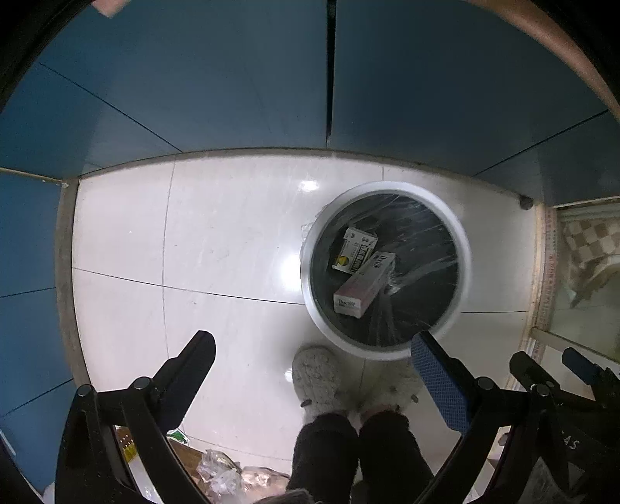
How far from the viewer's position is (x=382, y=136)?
371 millimetres

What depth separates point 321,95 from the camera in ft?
0.876

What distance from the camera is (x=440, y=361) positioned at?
0.278ft

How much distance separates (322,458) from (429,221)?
1.491 ft

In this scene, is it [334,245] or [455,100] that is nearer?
[455,100]

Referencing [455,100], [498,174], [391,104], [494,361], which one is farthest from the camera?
[494,361]

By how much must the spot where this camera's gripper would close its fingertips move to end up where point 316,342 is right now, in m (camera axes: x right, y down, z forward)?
(0.010, 0.175, 0.470)

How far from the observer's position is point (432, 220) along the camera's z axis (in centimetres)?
33.7

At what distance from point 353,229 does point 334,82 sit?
282 mm

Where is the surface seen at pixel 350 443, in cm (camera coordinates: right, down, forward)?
(7.7, 36.9, 38.0)

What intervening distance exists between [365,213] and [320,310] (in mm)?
195

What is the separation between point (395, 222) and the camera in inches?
16.19

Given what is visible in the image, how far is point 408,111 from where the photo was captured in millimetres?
272

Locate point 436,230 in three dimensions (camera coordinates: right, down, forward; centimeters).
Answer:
(19.9, -5.3, 34.2)

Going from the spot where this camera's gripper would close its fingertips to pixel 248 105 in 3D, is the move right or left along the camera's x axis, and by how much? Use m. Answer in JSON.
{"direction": "left", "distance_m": 0.098}

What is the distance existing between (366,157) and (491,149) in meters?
0.339

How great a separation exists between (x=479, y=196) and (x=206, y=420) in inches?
45.27

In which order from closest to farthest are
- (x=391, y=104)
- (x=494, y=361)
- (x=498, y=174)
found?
1. (x=391, y=104)
2. (x=498, y=174)
3. (x=494, y=361)

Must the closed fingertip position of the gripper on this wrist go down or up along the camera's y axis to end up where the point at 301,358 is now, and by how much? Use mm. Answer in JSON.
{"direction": "down", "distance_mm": 200}

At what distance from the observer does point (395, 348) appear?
1.025 feet

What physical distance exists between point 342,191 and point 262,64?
41.1 cm

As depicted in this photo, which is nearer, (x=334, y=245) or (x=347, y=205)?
(x=347, y=205)

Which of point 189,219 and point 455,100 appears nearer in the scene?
point 455,100

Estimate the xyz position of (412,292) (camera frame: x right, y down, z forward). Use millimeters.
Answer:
(186, 54, 413)

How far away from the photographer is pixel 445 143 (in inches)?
13.34

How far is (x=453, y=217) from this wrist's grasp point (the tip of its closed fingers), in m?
0.285

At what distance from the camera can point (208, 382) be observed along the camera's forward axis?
62.0 centimetres
